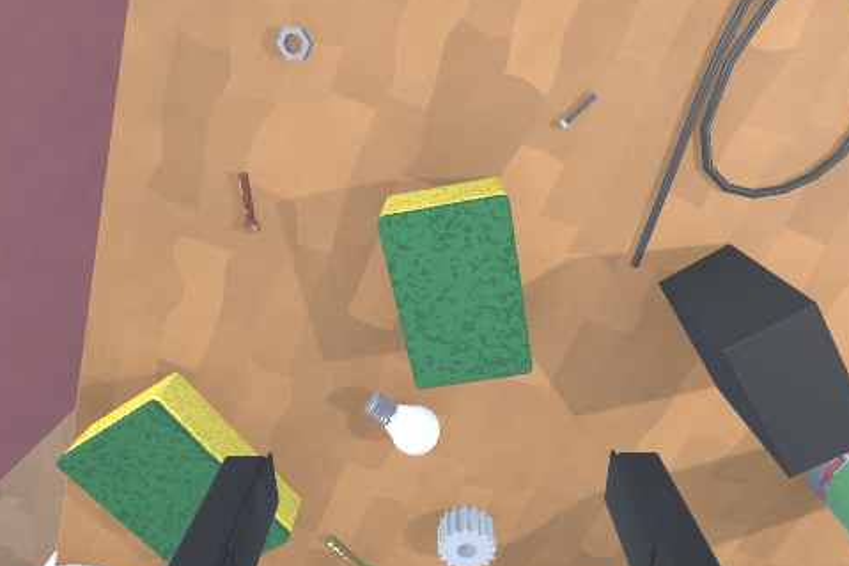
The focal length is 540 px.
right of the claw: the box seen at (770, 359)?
yes
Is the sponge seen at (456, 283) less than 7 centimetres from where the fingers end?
no
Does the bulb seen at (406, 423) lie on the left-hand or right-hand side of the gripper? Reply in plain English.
The side of the gripper that the bulb seen at (406, 423) is on is the left.
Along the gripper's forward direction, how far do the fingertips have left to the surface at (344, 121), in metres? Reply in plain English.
Only counting the approach direction, the surface at (344, 121) is forward of the fingertip plane by 0.167 metres.
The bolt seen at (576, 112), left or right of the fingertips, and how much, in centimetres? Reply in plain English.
Measured sideways from the fingers, the position of the bolt seen at (576, 112) is 6.3 centimetres to the right.
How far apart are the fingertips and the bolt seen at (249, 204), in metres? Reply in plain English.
Straight-line range from the fingertips to the bolt seen at (249, 204): 0.189 metres.
